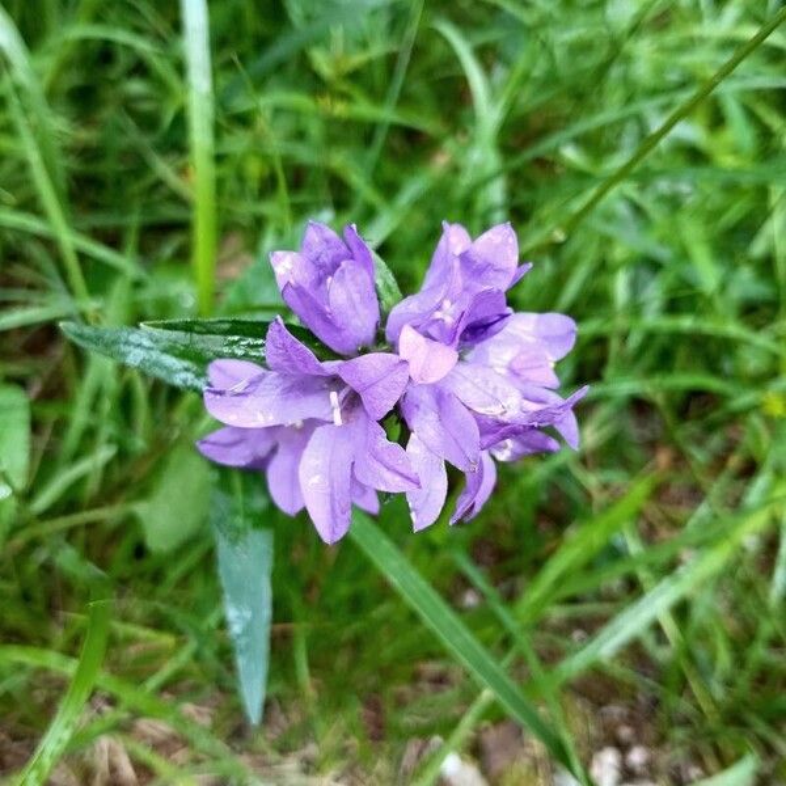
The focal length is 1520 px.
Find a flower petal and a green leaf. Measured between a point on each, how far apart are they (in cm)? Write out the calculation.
Flower petal: pixel (271, 401), depth ≈ 24.2 cm
Green leaf: pixel (452, 630), depth ≈ 27.7 cm
Offset in the image plane ≈ 5.2 cm
Depth offset = 27.7 - 24.2 = 3.5 cm
Straight-line distance = sqrt(offset in the image plane^2 + depth offset^2) = sqrt(5.2^2 + 3.5^2) = 6.3 cm
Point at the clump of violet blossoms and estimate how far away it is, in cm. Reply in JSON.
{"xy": [418, 381], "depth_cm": 23.5}
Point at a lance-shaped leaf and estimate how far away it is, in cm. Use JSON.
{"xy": [244, 579], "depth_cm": 26.8}
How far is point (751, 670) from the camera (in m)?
0.340
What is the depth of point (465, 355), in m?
0.254
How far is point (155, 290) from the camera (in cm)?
34.5
